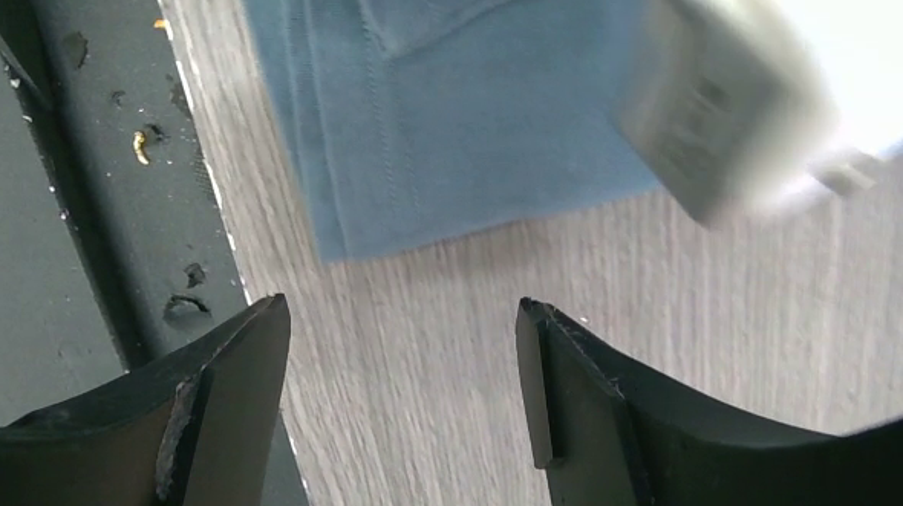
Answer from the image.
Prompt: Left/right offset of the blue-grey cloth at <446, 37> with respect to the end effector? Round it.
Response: 1 centimetre right.

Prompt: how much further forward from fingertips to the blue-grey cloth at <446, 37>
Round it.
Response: 7 centimetres.

